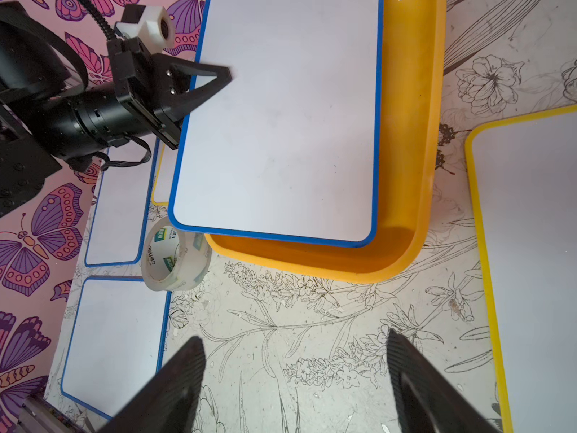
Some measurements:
What distance lies between the tape roll at (167, 250) and the tips of the gripper in cm? Tell me briefly.
37.9 centimeters in a straight line.
